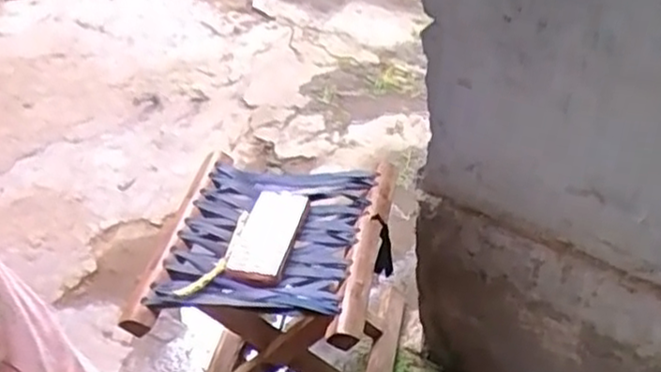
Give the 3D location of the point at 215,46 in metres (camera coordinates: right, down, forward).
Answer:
(-0.239, -0.293, 1.544)

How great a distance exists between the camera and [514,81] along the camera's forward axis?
609mm

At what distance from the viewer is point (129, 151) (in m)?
1.316

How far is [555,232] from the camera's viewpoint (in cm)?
66.3

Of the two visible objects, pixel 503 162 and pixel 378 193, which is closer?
pixel 503 162

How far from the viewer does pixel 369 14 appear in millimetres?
1577

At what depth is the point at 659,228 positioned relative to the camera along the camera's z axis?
59.9cm

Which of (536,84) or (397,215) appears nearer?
(536,84)

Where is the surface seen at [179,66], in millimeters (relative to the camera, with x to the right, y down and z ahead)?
(-312, -248, 1541)

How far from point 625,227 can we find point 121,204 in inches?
33.29

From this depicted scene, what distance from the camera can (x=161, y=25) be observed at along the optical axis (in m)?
1.640

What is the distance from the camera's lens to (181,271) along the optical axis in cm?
72.2

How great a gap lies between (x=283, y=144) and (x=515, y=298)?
0.645 metres

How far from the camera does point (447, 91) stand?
66.4 centimetres

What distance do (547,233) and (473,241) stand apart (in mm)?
81

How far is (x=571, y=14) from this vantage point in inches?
21.74

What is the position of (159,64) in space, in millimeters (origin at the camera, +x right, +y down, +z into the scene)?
(-356, -255, 1557)

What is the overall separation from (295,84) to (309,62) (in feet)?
0.199

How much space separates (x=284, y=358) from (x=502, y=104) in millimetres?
354

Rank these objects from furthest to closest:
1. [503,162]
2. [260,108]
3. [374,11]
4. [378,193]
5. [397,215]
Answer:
1. [374,11]
2. [260,108]
3. [397,215]
4. [378,193]
5. [503,162]

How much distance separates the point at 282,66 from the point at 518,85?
929 millimetres

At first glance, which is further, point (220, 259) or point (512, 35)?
point (220, 259)

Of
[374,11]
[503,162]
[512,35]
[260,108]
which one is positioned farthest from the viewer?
[374,11]
